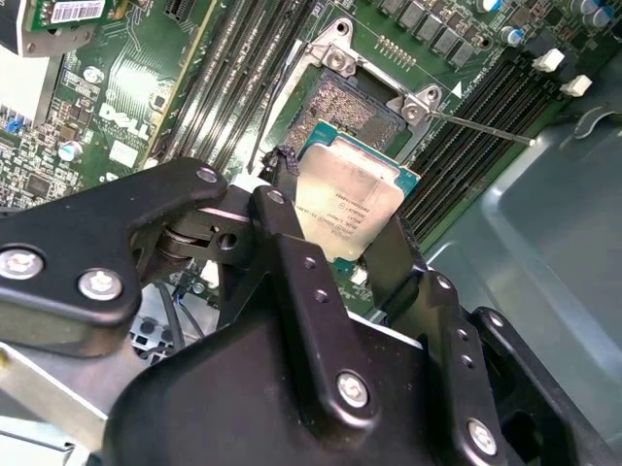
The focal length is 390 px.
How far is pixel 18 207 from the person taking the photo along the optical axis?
230 millimetres

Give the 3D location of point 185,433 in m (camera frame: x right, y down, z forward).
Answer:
(-0.017, 0.028, 0.052)

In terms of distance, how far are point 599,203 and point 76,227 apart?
7.71 inches

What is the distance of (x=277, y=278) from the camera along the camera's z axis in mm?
85

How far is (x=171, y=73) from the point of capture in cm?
19.1

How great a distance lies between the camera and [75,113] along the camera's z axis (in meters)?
0.199

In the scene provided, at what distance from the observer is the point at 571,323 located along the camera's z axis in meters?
0.149

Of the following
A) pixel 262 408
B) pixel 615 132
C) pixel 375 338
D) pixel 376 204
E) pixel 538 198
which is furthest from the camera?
pixel 538 198

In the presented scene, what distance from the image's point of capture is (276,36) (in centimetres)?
18.1

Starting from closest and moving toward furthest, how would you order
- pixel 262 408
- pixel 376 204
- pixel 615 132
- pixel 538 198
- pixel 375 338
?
pixel 262 408 → pixel 375 338 → pixel 376 204 → pixel 615 132 → pixel 538 198

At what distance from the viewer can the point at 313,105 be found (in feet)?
0.641

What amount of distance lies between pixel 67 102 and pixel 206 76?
7.6 cm

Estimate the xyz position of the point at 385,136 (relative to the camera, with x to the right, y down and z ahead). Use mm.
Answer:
(40, -50, 204)

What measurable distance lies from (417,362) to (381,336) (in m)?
0.010

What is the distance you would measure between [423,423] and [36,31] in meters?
0.160

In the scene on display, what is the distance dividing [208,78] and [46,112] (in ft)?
0.291

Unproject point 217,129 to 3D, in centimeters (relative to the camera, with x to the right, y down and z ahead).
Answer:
(-4.9, -5.3, 20.3)

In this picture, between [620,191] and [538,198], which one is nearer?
[620,191]

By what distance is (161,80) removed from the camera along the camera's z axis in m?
0.193

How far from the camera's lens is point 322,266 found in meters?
0.090

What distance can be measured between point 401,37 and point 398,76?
1.8cm

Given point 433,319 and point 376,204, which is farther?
point 376,204

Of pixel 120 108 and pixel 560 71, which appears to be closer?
pixel 560 71
